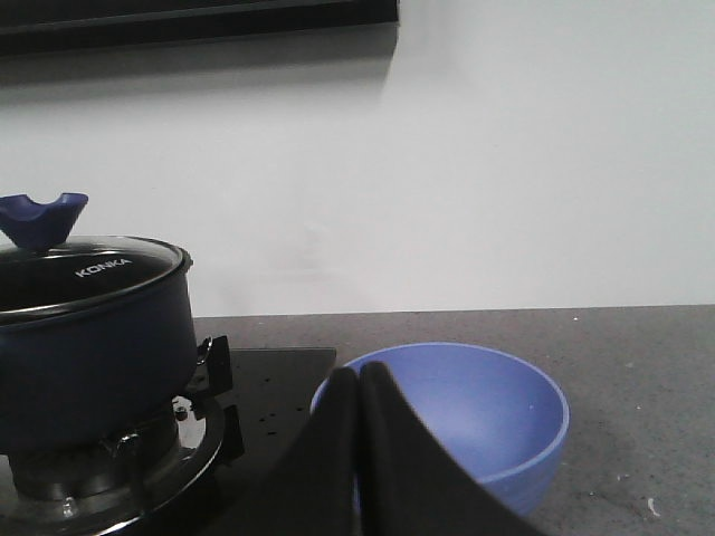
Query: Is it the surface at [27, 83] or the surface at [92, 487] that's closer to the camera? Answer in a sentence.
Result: Between the surface at [27, 83] and the surface at [92, 487], the lens is nearest to the surface at [92, 487].
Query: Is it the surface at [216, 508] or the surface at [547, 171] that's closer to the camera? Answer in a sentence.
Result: Between the surface at [216, 508] and the surface at [547, 171], the lens is nearest to the surface at [216, 508].
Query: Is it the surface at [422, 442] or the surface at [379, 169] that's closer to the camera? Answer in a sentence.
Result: Between the surface at [422, 442] and the surface at [379, 169], the lens is nearest to the surface at [422, 442].
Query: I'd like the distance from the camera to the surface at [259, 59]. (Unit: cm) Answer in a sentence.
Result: Seen from the camera, the surface at [259, 59] lies at a depth of 58.0 centimetres.
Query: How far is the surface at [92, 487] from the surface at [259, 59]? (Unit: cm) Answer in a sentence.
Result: The 3D distance between the surface at [92, 487] and the surface at [259, 59] comes to 42.7 centimetres.
